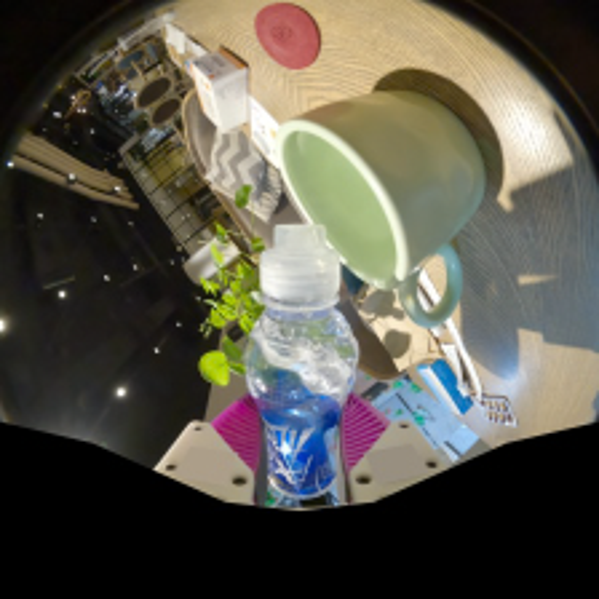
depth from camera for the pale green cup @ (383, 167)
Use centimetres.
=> 6.3
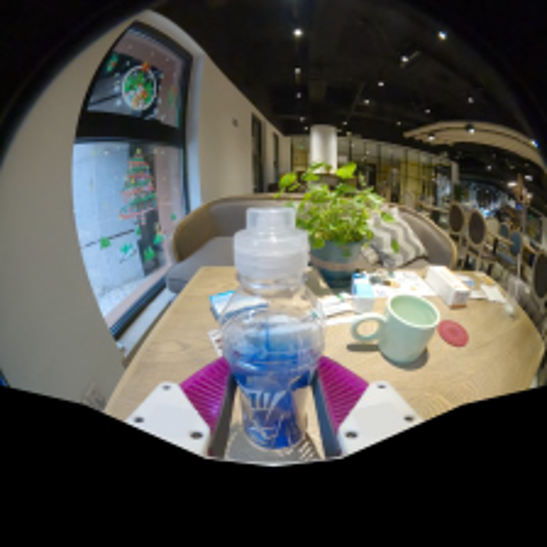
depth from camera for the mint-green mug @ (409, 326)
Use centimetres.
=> 25.6
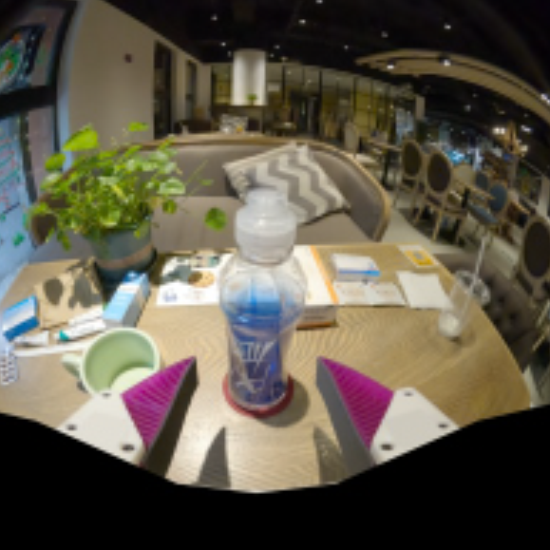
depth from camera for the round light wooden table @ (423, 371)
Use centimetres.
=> 31.8
